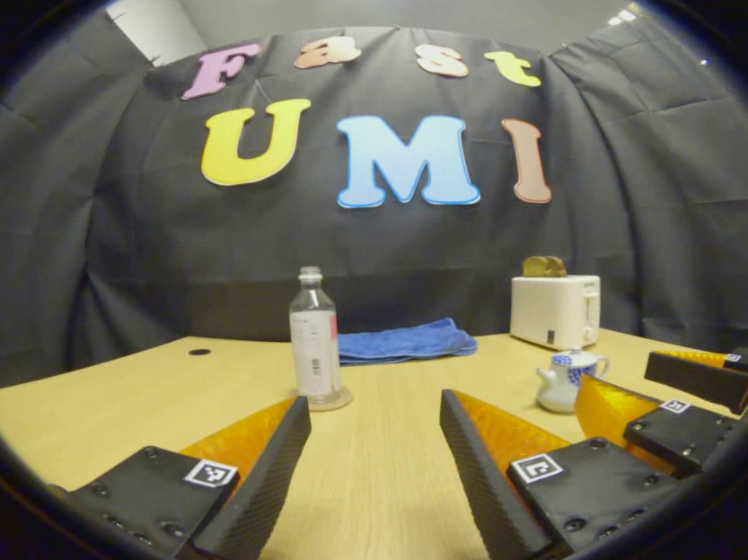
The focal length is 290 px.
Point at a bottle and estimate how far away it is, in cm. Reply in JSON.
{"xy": [314, 339], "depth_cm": 35.8}
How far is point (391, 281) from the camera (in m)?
0.715
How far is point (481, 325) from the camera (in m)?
0.712
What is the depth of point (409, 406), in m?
0.345
